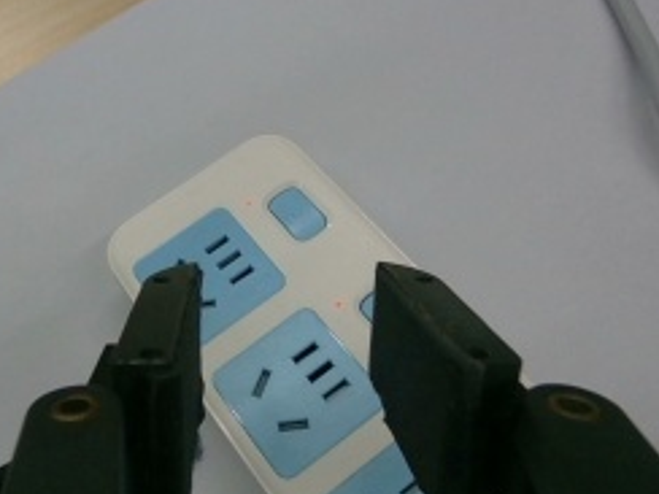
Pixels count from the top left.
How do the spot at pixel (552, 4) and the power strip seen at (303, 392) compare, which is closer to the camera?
the power strip seen at (303, 392)

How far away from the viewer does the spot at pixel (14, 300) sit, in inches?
7.7 in

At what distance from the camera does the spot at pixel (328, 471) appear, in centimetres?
14.5 cm

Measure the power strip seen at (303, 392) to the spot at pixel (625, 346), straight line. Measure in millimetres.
105 mm

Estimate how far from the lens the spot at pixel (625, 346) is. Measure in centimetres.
19.4 cm

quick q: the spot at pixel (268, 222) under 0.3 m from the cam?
yes

